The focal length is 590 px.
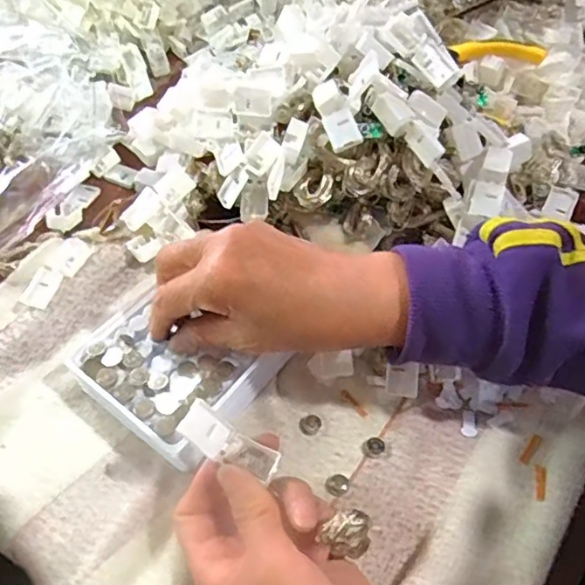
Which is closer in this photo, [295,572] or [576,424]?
[295,572]

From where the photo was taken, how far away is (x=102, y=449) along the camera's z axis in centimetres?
34.3

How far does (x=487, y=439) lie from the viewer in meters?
0.350

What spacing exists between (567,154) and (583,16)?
18.7 centimetres

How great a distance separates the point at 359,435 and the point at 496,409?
0.088m

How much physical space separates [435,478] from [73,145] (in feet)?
1.266

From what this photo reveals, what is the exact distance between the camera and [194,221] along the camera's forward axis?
1.378ft

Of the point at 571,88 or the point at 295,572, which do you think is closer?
the point at 295,572

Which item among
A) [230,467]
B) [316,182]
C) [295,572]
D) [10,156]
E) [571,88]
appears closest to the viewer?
[295,572]

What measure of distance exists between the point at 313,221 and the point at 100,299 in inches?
6.20

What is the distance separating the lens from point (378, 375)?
0.373m

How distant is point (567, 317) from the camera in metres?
0.292

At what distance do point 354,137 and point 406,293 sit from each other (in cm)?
12.8

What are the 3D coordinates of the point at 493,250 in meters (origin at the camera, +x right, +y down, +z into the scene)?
(0.103, -0.022, 0.303)

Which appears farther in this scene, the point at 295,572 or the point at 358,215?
the point at 358,215

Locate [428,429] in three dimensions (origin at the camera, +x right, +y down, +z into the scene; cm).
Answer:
(8.2, 8.2, 35.7)

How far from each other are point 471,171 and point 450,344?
0.528ft

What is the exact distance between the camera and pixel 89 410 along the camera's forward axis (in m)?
0.358

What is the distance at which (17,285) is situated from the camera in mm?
413

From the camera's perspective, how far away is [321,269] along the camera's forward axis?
1.012 ft

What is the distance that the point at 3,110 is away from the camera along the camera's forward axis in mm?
529

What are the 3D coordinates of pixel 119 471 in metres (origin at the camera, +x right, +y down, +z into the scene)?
(-0.098, 0.102, 0.335)

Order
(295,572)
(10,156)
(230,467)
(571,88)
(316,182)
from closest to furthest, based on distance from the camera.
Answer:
(295,572) → (230,467) → (316,182) → (10,156) → (571,88)
